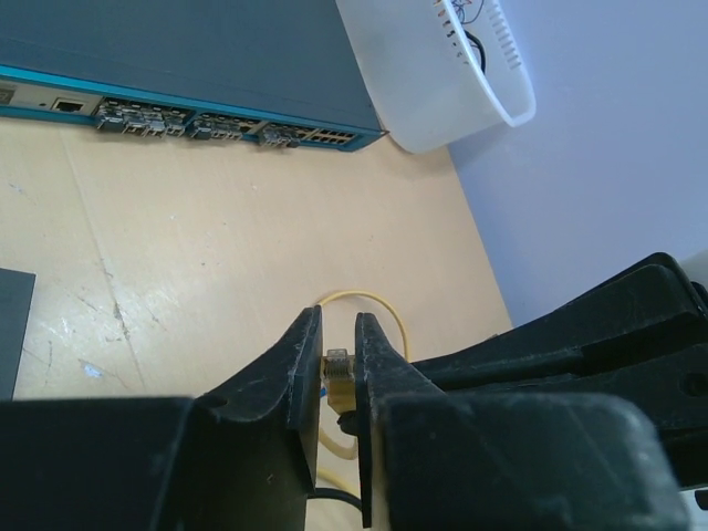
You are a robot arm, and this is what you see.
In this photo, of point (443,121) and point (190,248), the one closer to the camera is point (190,248).
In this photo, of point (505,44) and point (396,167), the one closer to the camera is point (396,167).
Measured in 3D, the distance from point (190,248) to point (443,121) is 358 millimetres.
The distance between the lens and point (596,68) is 617 millimetres.
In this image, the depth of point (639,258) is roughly 634 millimetres.
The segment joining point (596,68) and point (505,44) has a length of 137 millimetres.
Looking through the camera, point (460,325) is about 580 millimetres away.
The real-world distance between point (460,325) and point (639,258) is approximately 300 millimetres.
